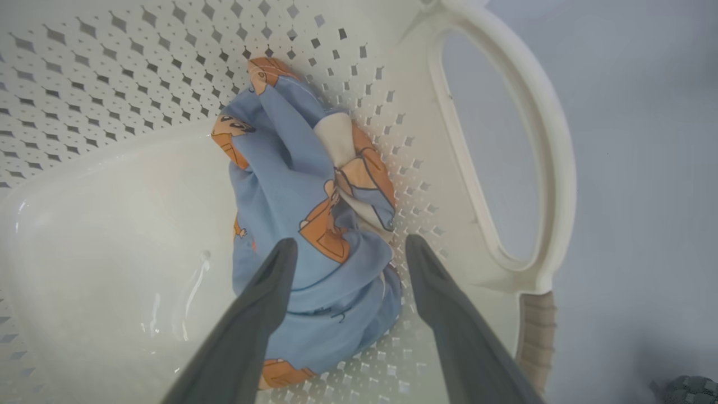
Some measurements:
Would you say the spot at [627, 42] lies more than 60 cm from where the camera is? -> No.
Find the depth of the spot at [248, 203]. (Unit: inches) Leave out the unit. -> 5.3
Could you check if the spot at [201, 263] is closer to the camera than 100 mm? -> No.
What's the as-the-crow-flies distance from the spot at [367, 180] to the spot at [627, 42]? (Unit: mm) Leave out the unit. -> 359
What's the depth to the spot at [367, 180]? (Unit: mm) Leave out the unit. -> 143
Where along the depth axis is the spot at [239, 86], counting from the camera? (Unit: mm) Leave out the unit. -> 164
